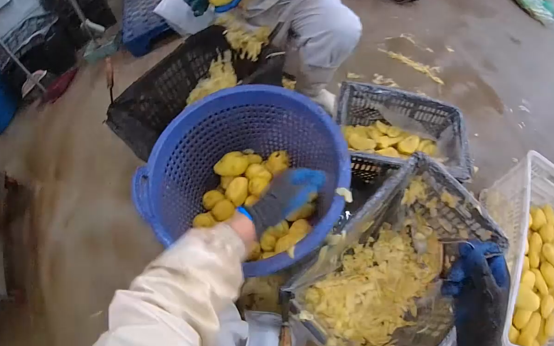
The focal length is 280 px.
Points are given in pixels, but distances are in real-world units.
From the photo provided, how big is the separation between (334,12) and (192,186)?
671 millimetres

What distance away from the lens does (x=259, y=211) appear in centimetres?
40.3

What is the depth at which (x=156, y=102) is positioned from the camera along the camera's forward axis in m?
1.024

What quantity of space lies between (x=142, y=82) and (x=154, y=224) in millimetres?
612

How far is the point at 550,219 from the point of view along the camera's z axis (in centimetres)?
69.3

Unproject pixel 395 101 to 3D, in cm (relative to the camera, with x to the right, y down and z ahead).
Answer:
(39.9, -25.8, 89.8)

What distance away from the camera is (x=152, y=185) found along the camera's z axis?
0.608 meters

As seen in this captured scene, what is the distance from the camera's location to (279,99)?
697mm

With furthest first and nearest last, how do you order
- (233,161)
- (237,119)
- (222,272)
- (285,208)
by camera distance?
(233,161)
(237,119)
(285,208)
(222,272)

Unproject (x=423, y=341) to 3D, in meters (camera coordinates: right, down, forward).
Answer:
(0.351, 0.398, 0.529)

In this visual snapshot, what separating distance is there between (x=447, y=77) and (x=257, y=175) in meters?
1.162

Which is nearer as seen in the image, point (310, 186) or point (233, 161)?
point (310, 186)

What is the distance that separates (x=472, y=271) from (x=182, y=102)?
1.133 metres

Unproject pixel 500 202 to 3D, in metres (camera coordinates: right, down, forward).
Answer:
(0.766, 0.071, 0.753)

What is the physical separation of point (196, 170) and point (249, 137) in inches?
7.44

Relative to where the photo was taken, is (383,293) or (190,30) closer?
(383,293)

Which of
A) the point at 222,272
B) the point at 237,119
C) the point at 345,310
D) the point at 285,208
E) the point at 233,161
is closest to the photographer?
the point at 222,272

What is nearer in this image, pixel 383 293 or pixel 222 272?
pixel 222 272

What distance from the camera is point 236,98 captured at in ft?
2.344

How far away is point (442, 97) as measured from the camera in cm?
118.5

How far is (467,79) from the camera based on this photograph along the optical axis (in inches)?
50.84

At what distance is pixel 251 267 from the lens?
50.1 centimetres

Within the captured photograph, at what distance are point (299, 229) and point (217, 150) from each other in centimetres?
35.7
